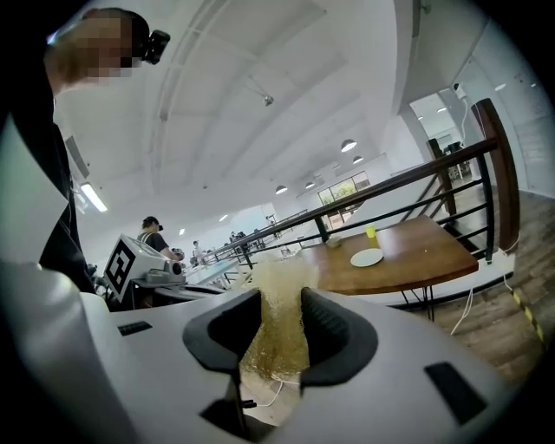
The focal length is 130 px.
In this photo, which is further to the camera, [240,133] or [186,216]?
[186,216]

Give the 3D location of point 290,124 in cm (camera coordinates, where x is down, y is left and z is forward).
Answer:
(-299.9, -31.2, 340.4)

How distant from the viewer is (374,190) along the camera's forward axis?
2.677 ft

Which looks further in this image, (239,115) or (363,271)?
(239,115)

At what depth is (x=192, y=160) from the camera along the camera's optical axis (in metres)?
3.145

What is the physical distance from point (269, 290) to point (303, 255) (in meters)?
0.974

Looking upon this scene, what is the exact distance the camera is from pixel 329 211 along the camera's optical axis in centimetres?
107.6

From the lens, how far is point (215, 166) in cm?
385.9

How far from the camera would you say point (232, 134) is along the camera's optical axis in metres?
3.021

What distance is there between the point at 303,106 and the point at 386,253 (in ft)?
13.401

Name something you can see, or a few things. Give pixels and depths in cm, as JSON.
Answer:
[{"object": "plate", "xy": [367, 257], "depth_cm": 56.0}, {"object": "yellowish sponge", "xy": [276, 329], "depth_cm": 9.8}]

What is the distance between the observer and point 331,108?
3112mm

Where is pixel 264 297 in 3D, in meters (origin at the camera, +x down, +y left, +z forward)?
(0.062, 0.013, 0.101)

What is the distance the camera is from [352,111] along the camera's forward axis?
10.747 feet

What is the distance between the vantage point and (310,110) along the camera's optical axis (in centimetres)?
305.5

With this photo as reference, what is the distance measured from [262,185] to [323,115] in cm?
354.4

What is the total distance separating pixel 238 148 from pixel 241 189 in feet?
6.012

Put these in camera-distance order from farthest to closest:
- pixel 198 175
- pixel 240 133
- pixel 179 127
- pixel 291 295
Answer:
pixel 198 175
pixel 240 133
pixel 179 127
pixel 291 295
